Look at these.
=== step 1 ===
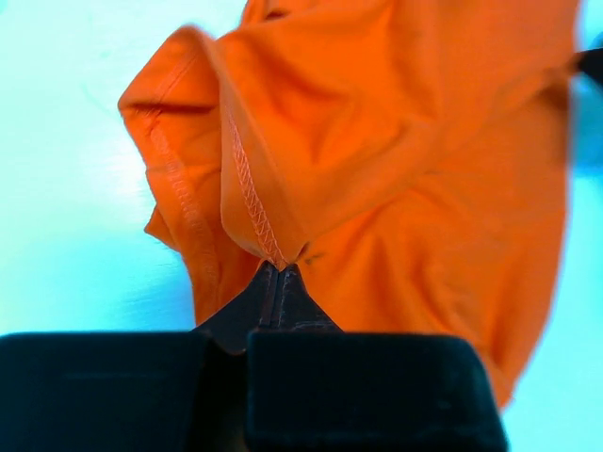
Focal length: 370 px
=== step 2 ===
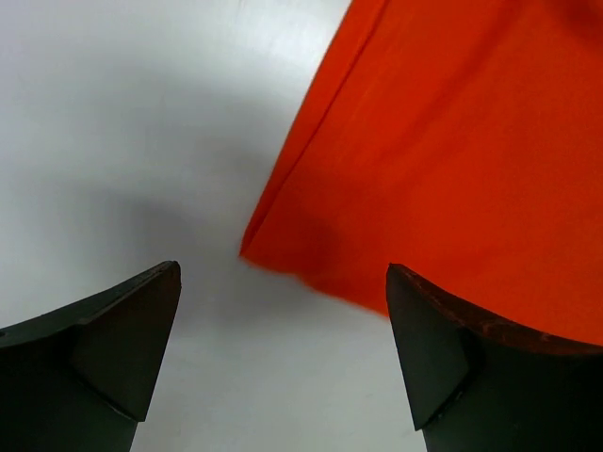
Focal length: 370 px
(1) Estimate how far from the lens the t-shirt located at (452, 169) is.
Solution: Maybe 20 centimeters.
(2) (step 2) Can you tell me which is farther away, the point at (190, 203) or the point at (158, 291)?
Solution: The point at (190, 203) is farther.
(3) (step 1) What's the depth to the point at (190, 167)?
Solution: Looks like 22 centimeters.
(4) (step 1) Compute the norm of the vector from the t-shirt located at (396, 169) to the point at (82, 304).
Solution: That's roughly 21 centimeters.
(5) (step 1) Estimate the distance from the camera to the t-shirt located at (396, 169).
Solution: About 22 centimeters from the camera.
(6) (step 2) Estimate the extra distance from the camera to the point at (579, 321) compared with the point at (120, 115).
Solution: Looks like 6 centimeters.
